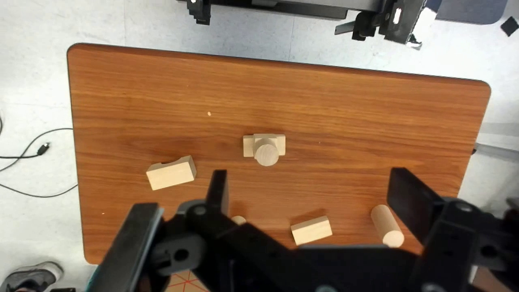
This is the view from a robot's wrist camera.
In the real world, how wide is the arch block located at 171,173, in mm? 34 mm.
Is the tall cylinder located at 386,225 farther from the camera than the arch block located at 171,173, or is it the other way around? The tall cylinder.
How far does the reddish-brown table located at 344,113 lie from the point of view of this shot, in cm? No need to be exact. 45 cm.
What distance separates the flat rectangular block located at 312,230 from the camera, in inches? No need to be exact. 20 in.
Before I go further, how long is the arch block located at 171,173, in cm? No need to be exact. 7 cm.
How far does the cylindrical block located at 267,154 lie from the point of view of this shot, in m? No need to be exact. 0.39 m.
